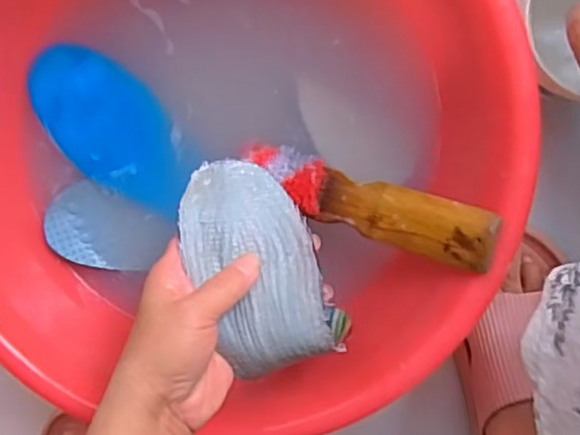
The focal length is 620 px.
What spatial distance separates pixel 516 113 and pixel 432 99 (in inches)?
3.68

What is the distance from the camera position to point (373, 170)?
0.497 meters

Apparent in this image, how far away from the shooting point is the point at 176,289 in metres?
0.375

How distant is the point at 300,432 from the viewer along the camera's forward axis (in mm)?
427

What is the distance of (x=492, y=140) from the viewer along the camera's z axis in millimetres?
402

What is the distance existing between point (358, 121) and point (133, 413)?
10.51 inches

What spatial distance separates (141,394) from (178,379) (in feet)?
0.069

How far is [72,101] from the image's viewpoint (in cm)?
48.9

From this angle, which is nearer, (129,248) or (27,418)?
(129,248)

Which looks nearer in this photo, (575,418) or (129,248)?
(575,418)

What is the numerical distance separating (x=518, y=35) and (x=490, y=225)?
0.380ft

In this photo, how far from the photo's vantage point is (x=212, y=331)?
0.364m

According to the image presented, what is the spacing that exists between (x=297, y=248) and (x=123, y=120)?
0.195 m

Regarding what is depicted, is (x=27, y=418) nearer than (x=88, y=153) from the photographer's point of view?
No

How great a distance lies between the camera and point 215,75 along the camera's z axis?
0.485 m

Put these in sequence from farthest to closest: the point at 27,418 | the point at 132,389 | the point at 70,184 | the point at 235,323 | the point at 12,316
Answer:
the point at 27,418
the point at 70,184
the point at 12,316
the point at 235,323
the point at 132,389

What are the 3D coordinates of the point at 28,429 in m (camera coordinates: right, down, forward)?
(-0.273, 0.219, 0.653)

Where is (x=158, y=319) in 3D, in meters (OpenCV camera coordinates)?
(-0.076, 0.057, 0.359)

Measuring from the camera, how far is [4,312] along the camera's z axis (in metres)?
0.450

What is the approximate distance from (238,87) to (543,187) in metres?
0.268

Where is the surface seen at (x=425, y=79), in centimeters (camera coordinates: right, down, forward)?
(10.0, -10.3, 46.4)

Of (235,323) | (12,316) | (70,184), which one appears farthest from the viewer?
(70,184)

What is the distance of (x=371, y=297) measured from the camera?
0.466 meters
